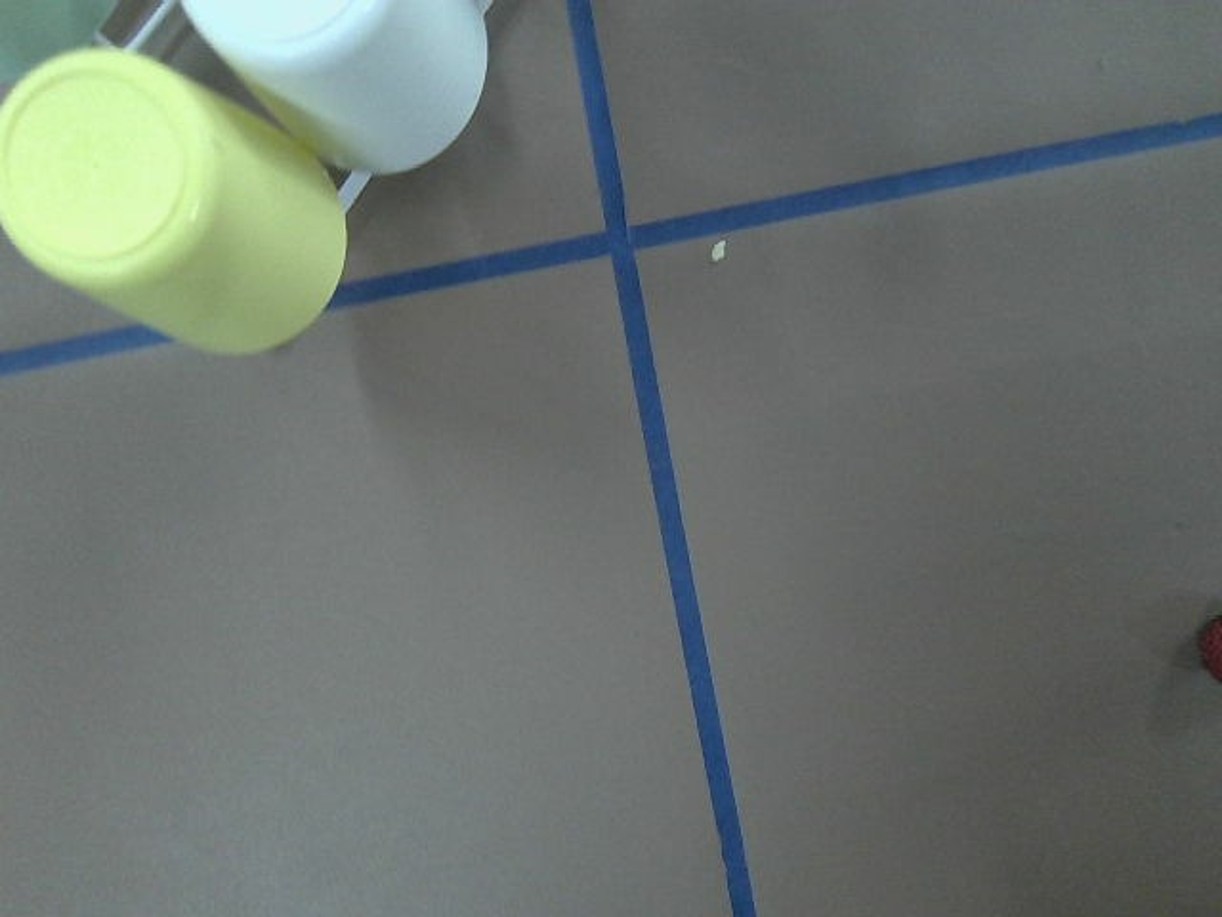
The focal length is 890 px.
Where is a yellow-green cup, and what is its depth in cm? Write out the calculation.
Position in the image: (149, 191)
Endpoints: (111, 307), (219, 98)
Size in pixels = sqrt((219 - 111)^2 + (307 - 98)^2) = 235 px
Real size ≈ 6.5 cm
Depth = focal length * real size / size in pixels = 890 * 6.5 / 235 = 24.6 cm
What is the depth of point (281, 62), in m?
0.241
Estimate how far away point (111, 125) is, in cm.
23.2
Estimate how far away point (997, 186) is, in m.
0.376
